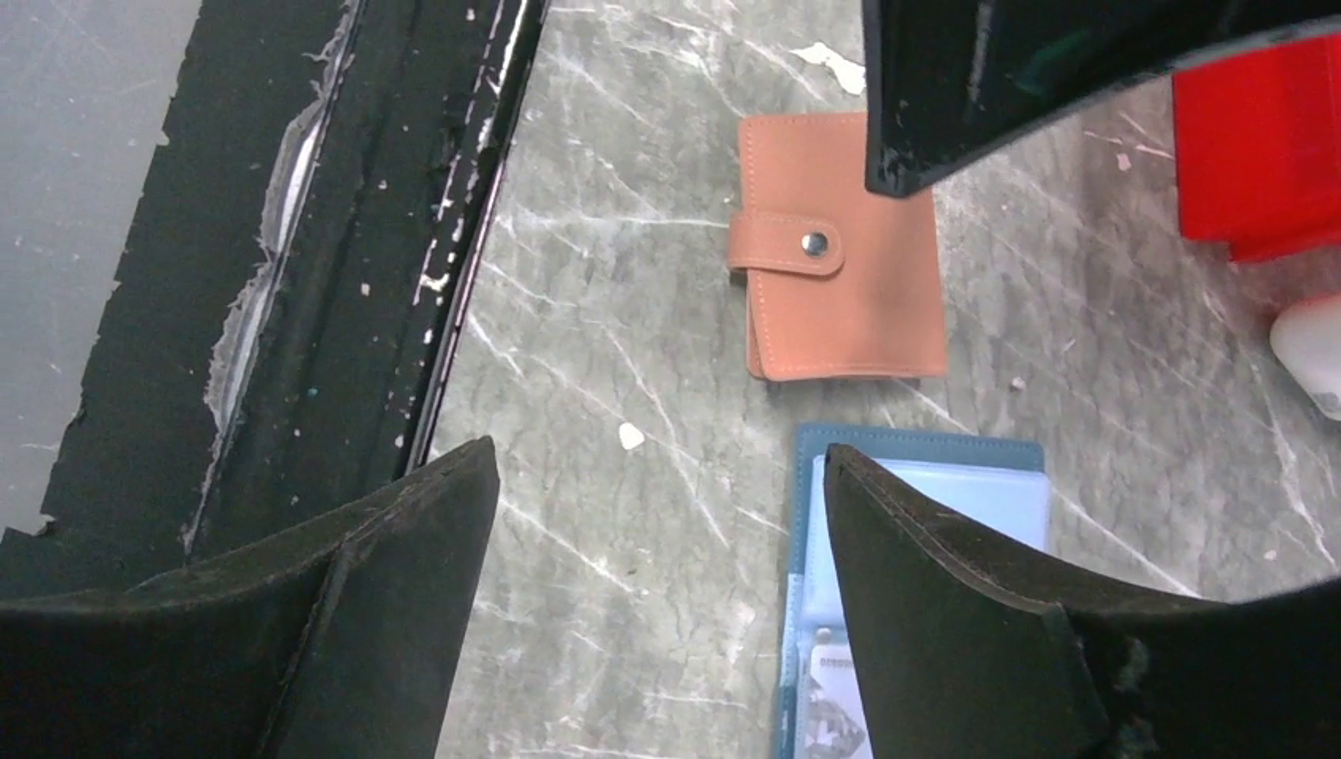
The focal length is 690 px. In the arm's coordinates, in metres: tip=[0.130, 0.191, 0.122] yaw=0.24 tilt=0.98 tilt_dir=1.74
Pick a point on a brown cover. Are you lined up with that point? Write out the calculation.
Brown cover: pixel (845, 315)
Spot straight below the gripper: (640, 457)
Error right in the picture ≈ 0.076 m
Error up in the picture ≈ 0.053 m
Picture right, in the arm's axes = (cos(yaw), sin(yaw)) = (cos(0.24), sin(0.24)) = (0.971, 0.238)
Picture up, in the arm's axes = (-sin(yaw), cos(yaw)) = (-0.238, 0.971)
Move = error right × picture right + error up × picture up = 0.076 × (0.971, 0.238) + 0.053 × (-0.238, 0.971) = (0.061, 0.070) m
Target = tip + move = (0.130, 0.191) + (0.061, 0.070) = (0.191, 0.261) m
Distance to move = √(0.061² + 0.070²) = 0.093 m
Lined up (within 0.02 m)? 0.093 ≥ 0.02, so no
